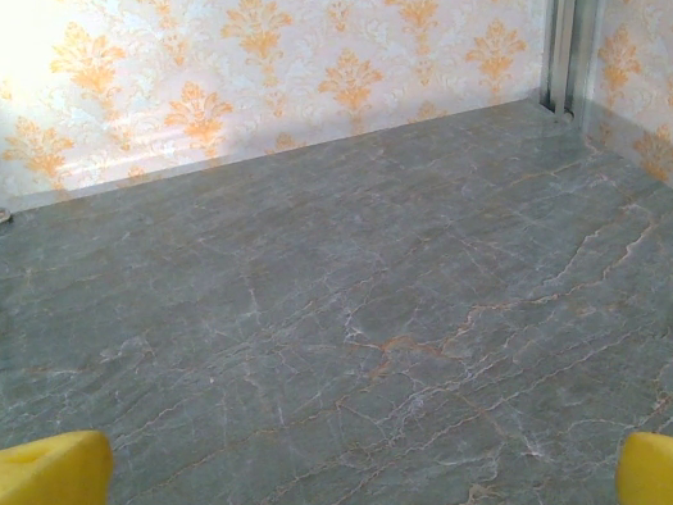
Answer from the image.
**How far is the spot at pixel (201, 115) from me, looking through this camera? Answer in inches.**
Roughly 18.4 in

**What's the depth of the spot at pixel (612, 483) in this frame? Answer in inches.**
Roughly 6.7 in

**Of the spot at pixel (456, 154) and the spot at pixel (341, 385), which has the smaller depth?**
The spot at pixel (341, 385)

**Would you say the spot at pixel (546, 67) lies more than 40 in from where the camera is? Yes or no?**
No

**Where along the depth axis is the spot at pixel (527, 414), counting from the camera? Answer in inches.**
Roughly 7.8 in

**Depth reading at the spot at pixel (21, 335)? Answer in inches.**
Roughly 11.8 in

